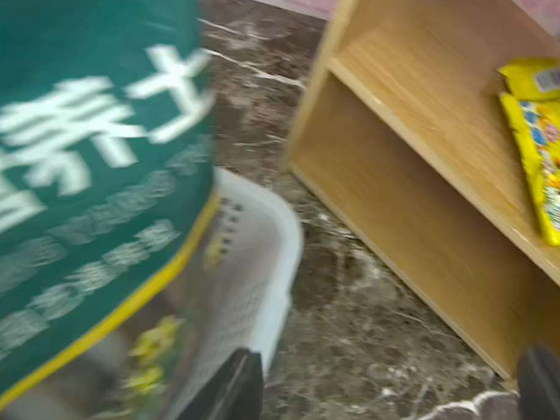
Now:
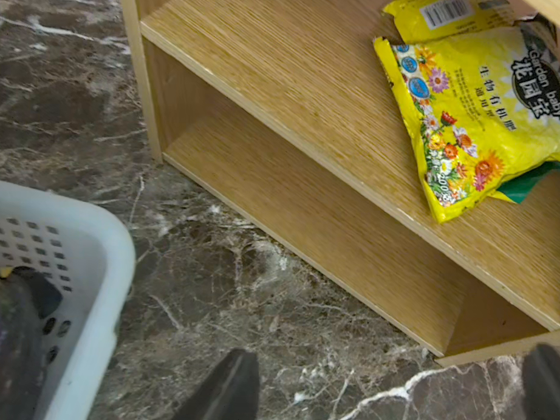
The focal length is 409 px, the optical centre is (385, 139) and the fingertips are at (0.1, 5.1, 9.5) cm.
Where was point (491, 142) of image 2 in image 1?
out of view
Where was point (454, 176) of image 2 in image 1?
out of view
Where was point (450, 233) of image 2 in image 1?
[554, 257]
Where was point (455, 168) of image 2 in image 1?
out of view
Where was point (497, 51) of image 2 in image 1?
out of view
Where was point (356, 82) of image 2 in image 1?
[480, 125]
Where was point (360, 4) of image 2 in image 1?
[478, 65]
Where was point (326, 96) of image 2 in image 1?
[459, 133]
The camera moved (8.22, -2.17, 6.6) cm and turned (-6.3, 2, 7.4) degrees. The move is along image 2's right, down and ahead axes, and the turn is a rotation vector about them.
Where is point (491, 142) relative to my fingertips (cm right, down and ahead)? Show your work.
In image 1: out of view, so can't triangulate
Depth ~ 24.4 cm
Right of the camera = (x - centre x) * depth / focal length = (491 - 385) * 24.4 / 409 = 6.3 cm
Down from the camera = (y - centre y) * depth / focal length = (142 - 139) * 24.4 / 409 = 0.2 cm
From the fingertips = (right, down, depth) - fingertips = (6.3, 0.2, 24.4) - (0.1, 5.1, 9.5) = (6.2, -4.9, 14.9) cm
Would the fingertips close on that exact spot? no
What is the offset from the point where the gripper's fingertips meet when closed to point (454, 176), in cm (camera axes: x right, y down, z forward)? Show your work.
In image 1: out of view, so can't triangulate
Depth ~ 23.3 cm
Right of the camera ~ 4.0 cm
Down from the camera ~ 1.9 cm
From the fingertips = (right, down, depth) - fingertips = (4.0, 1.9, 23.3) - (0.1, 5.1, 9.5) = (3.9, -3.2, 13.8) cm
Would the fingertips close on that exact spot? no
